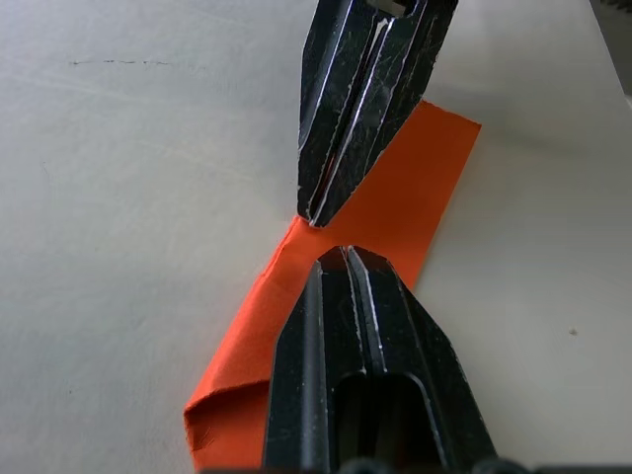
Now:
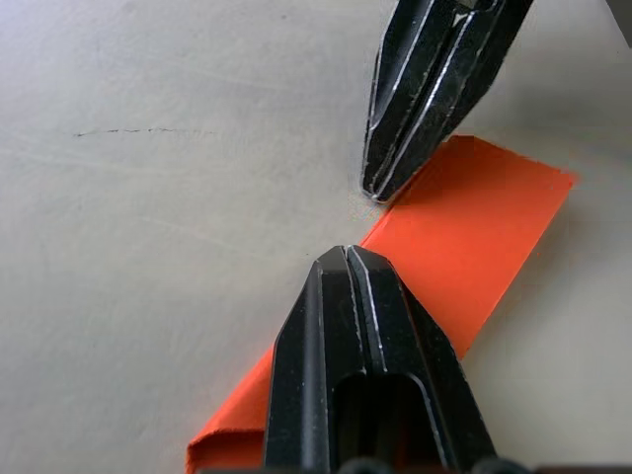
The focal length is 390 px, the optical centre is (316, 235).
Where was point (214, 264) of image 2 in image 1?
[207, 185]
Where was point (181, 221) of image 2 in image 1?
[175, 146]
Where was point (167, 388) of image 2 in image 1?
[163, 287]
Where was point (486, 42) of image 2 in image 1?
moved
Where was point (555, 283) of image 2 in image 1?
[512, 216]
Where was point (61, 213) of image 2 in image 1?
[61, 134]
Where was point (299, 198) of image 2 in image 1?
[287, 132]
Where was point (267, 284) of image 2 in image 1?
[255, 204]
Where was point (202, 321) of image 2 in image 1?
[196, 233]
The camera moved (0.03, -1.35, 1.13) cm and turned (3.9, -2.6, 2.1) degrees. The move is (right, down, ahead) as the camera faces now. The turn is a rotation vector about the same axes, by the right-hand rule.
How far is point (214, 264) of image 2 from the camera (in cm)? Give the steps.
Same point in image 1: (207, 185)
Lens distortion: small
Without the rotation = (207, 185) rotated by (-3.9, 2.6, -2.1) degrees = (225, 216)
Disparity in y = 216 − 264 = -48 px
Pixels from centre = 216 − 235 = -19 px
Depth = (focal length × move down − pixels from centre × move ahead) / disparity = (390 × (-1.35) − (-19) × 1.13) / (-48) = (-526.5 − (-21.47)) / (-48) = -505.03 / (-48) = 10.5 cm
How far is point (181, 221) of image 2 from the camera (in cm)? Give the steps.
Same point in image 1: (175, 146)
Lens distortion: small
Without the rotation = (175, 146) rotated by (-3.9, 2.6, -2.1) degrees = (194, 179)
Disparity in y = 179 − 221 = -42 px
Pixels from centre = 179 − 235 = -56 px
Depth = (focal length × move down − pixels from centre × move ahead) / disparity = (390 × (-1.35) − (-56) × 1.13) / (-42) = (-526.5 − (-63.28)) / (-42) = -463.22 / (-42) = 11.0 cm
